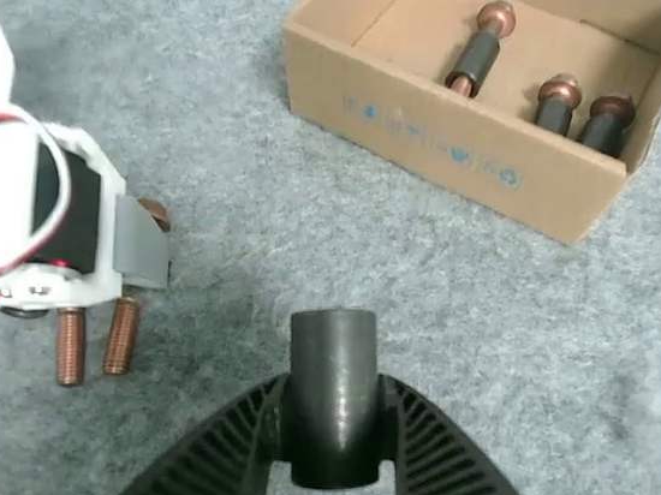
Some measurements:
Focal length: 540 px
<question>I'd like the real length of the upright black sleeve, please. Measure in meters.</question>
<answer>0.036</answer>
<question>Judging by the image, how wide do you think the upright black sleeve is (meters)?</question>
<answer>0.020</answer>
<question>Checking: how far is the upright black sleeve from my camera right now (meters)?</question>
<answer>0.110</answer>
